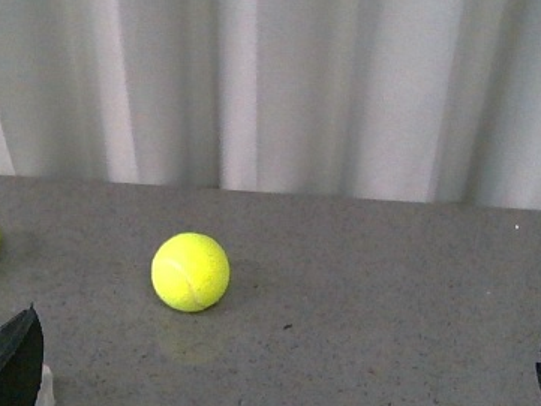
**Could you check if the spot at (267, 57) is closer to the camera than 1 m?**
yes

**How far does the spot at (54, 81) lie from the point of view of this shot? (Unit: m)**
It's roughly 0.68 m from the lens.

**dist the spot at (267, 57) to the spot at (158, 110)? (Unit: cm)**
Straight line: 14 cm.

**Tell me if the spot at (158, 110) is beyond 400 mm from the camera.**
yes

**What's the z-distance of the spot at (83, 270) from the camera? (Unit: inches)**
Close to 22 in.

